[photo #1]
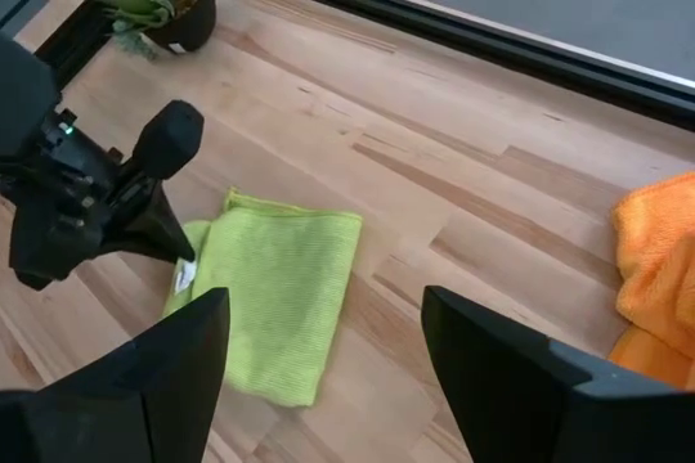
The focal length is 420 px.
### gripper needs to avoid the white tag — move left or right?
Right.

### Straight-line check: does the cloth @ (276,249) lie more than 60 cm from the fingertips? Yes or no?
No.

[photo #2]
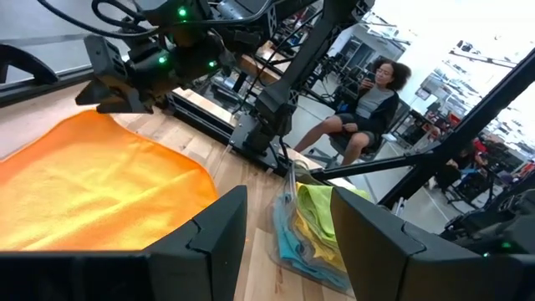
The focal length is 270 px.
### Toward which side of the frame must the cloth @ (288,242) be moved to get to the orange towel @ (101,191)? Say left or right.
Left.

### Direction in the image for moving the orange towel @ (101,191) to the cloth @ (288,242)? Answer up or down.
Down.

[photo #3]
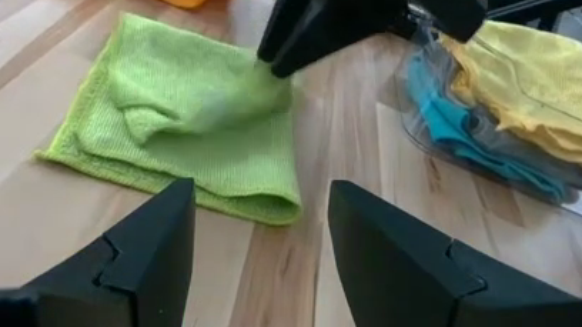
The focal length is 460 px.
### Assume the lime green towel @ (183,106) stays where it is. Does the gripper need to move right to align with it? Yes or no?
No.

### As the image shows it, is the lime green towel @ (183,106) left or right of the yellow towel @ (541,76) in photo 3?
Left.

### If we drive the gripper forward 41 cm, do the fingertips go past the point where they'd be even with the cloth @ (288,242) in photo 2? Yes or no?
Yes.

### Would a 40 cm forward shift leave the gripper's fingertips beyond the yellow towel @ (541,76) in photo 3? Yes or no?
Yes.

